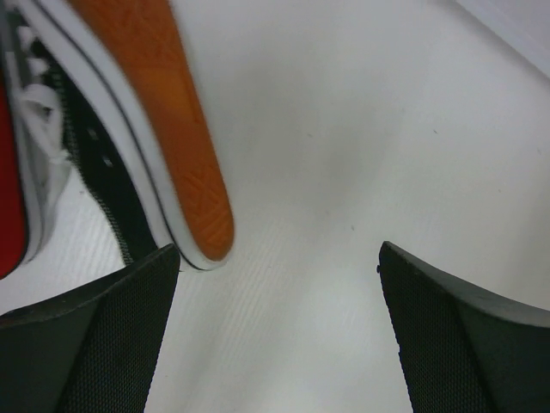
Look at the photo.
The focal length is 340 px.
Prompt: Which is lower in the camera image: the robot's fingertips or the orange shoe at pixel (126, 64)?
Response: the robot's fingertips

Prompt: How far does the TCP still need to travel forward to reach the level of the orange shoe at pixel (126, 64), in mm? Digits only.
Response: 85

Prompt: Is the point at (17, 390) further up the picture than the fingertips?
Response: no

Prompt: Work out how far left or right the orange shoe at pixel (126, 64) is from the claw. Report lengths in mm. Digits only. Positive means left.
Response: 77

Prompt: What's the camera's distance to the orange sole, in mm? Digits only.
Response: 181

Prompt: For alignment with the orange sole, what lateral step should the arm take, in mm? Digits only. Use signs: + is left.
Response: 76

